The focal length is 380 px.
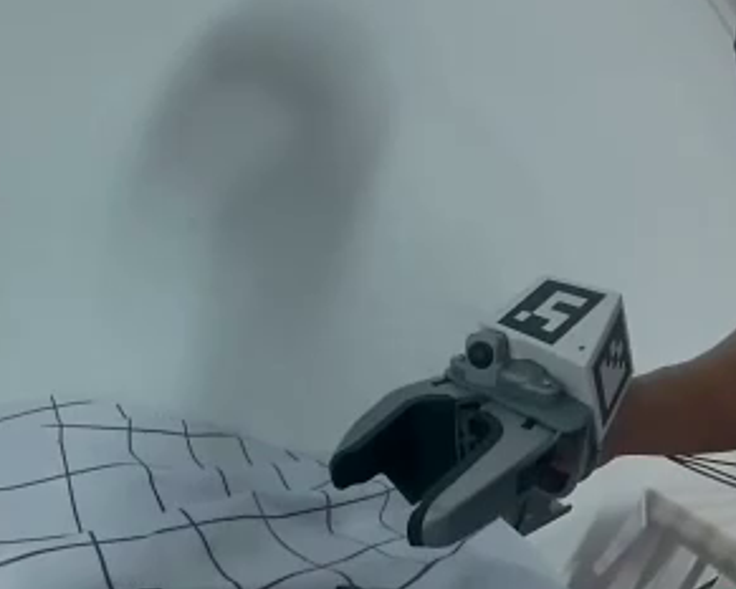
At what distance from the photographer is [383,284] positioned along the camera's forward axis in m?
0.483

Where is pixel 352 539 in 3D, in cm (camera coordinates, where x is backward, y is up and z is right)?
(-28.0, -20.3, -0.3)

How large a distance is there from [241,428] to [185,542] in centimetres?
20.6

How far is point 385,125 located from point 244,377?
349 mm

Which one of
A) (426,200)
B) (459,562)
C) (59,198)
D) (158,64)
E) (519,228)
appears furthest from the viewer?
(519,228)

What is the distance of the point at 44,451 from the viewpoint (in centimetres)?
23.2

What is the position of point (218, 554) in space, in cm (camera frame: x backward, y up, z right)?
(-20.1, -17.3, -9.3)

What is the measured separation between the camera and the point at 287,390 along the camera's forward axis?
0.429m

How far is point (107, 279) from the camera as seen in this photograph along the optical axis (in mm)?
340

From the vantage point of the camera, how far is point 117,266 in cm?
34.5

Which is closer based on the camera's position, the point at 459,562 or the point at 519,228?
the point at 459,562

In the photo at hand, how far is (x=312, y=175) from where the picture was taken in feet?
1.448

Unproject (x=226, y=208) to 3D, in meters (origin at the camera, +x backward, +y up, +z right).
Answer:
(-0.398, 0.097, -0.146)

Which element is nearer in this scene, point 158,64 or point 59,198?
point 59,198

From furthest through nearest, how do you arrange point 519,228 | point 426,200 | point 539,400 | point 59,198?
point 519,228 → point 426,200 → point 59,198 → point 539,400

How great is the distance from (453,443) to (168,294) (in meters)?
0.312

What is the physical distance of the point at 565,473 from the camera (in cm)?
21.0

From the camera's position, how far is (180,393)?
37.3 centimetres

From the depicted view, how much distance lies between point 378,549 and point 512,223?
0.473 meters

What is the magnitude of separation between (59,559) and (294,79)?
20.00 inches

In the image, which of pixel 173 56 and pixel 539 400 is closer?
pixel 539 400

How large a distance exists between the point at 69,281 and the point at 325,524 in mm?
355

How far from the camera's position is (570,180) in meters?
0.631
